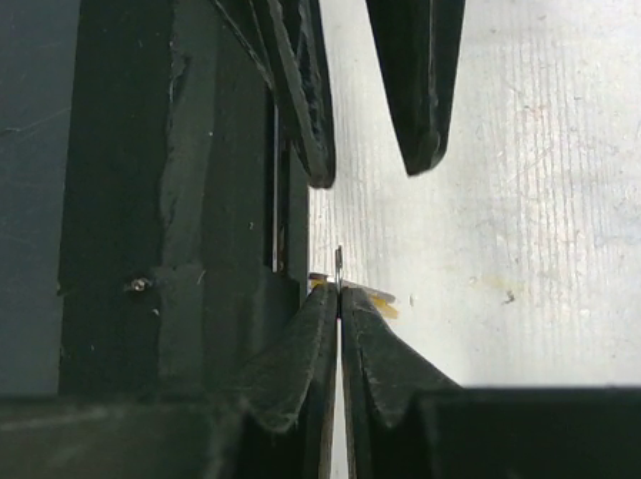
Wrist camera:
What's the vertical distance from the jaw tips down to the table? The drop is 0.152 m.
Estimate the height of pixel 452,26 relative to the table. Its height is 0.202 m.
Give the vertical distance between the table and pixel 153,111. Its height is 0.000 m.
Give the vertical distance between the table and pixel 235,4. It's 0.193 m up.
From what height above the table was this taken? The camera is at 0.298 m.
